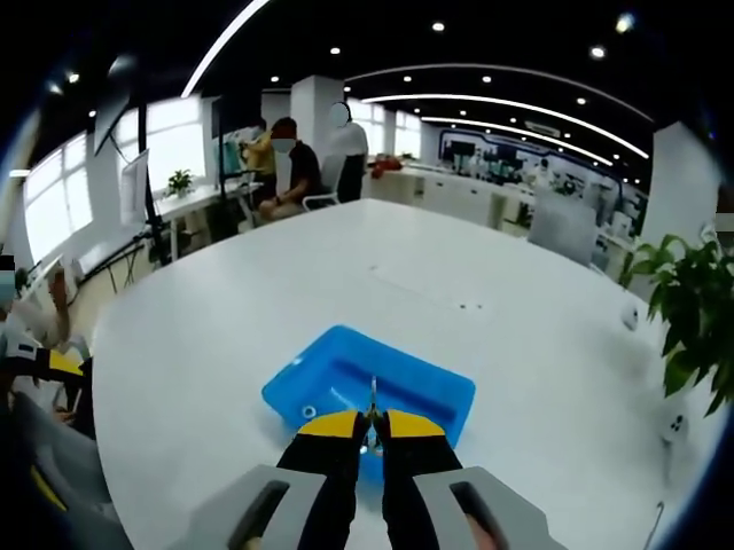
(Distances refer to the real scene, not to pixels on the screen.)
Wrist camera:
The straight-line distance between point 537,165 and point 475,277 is 532 cm.
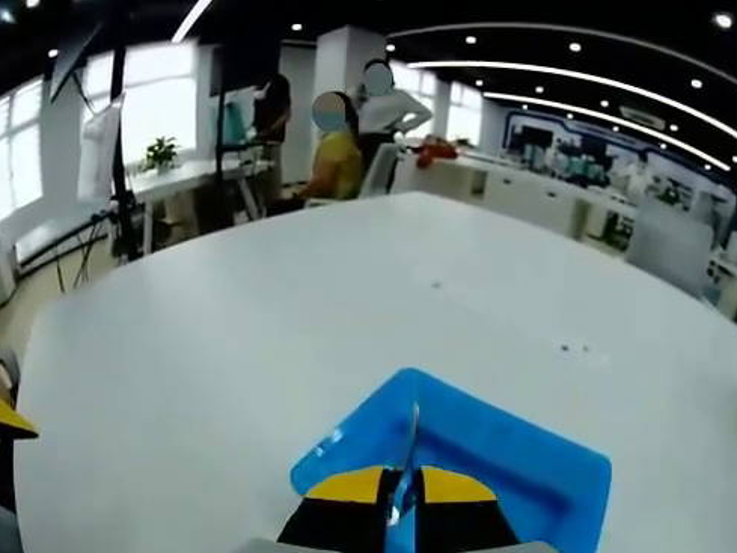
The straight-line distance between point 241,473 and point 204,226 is 253 cm.
